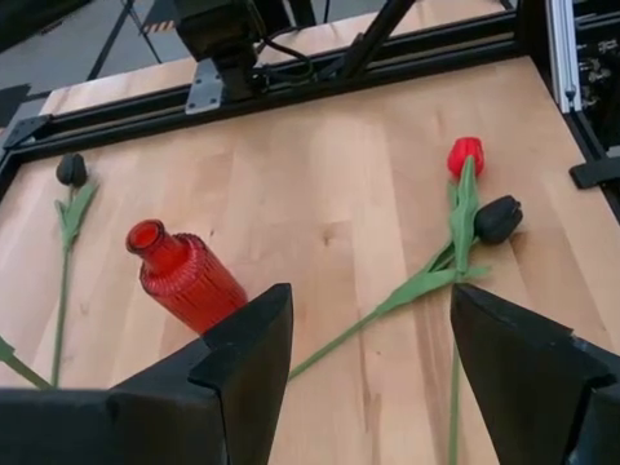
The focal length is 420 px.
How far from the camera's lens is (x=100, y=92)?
27.56 inches

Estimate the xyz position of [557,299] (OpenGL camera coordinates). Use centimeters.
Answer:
(19.9, -5.3, -32.3)

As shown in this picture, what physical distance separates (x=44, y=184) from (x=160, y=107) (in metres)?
0.195

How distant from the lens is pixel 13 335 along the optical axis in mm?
461

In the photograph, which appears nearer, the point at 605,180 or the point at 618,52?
the point at 605,180

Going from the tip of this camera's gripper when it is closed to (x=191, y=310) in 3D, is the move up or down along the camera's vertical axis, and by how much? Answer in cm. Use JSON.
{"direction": "down", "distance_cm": 4.4}

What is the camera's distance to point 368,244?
0.402 meters

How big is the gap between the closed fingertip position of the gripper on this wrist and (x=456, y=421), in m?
0.238

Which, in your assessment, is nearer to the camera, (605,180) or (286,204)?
(605,180)

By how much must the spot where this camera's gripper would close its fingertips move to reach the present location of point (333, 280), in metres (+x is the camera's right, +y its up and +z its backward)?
(0.006, -0.025, -0.281)

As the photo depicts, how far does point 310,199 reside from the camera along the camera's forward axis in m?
0.455

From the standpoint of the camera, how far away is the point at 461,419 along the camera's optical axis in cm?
29.5

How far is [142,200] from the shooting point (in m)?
0.531

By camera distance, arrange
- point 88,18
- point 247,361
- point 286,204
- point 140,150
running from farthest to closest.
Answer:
point 88,18 > point 140,150 > point 286,204 > point 247,361

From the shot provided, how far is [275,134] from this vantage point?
53.3 cm

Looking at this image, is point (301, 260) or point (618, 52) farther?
point (618, 52)

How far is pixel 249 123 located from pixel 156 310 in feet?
0.887

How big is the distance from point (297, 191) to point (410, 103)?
176 mm

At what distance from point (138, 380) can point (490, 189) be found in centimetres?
39.7

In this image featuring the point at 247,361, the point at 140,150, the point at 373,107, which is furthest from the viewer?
the point at 140,150

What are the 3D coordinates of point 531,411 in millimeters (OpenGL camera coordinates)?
(38, -31, -69)

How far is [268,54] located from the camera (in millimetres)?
608

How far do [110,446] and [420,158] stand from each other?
1.454 feet

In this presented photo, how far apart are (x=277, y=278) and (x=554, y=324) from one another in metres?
0.343

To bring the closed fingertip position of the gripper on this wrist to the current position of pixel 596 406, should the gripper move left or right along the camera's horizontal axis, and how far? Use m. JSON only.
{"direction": "right", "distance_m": 0.022}

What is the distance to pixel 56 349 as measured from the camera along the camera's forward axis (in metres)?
0.434

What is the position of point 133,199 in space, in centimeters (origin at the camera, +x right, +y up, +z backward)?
(-22.0, 4.1, -53.6)
